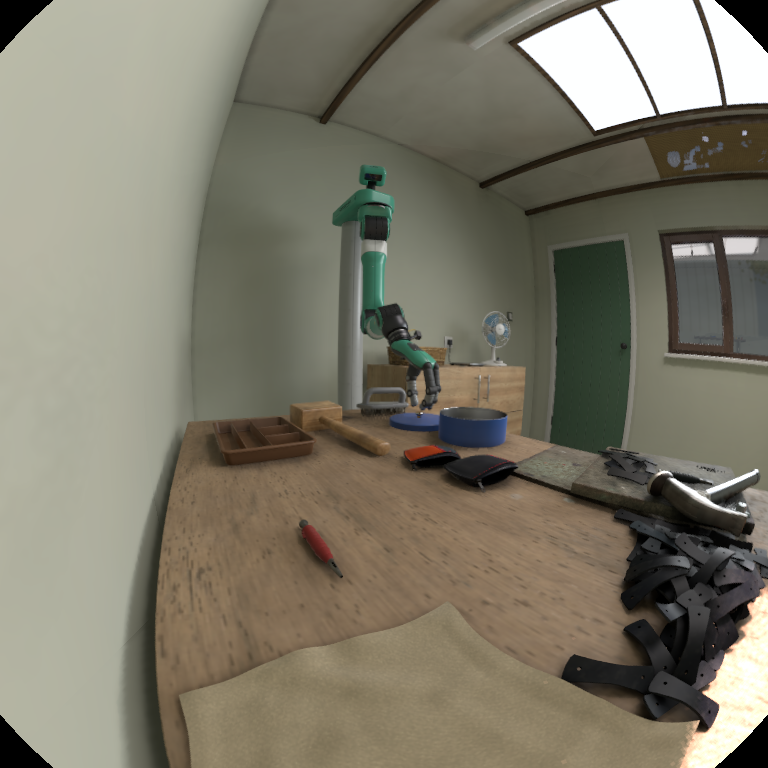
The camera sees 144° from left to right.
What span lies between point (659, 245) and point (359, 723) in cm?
311.6

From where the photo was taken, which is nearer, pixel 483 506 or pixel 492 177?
pixel 483 506

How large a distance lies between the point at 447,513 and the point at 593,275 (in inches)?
115.05

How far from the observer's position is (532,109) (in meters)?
1.21

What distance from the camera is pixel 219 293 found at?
53.56 inches

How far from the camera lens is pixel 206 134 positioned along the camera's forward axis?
1.978 feet

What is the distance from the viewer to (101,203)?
0.445 feet

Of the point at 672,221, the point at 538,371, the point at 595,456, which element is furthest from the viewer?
the point at 538,371

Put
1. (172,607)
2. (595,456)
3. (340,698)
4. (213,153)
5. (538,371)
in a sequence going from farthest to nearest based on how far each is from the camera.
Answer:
(538,371) > (213,153) > (595,456) > (172,607) > (340,698)

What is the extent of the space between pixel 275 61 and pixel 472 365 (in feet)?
7.11

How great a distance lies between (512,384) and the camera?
2015 millimetres

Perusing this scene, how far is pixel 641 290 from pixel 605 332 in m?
0.53

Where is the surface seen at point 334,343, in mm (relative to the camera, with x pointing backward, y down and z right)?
(-1738, -234, -286)

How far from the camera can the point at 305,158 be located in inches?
58.43

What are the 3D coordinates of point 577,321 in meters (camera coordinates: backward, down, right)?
(-2.463, -0.594, 1.840)

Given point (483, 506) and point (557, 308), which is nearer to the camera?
point (483, 506)

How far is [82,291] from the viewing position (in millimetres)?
138

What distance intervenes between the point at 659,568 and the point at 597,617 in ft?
0.24

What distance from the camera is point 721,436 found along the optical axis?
1291 millimetres

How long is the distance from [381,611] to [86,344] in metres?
0.31

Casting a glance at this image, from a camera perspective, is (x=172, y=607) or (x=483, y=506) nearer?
(x=172, y=607)

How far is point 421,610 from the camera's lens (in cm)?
18.6

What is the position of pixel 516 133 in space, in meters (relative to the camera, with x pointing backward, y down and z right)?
(-1.496, -1.764, 0.933)
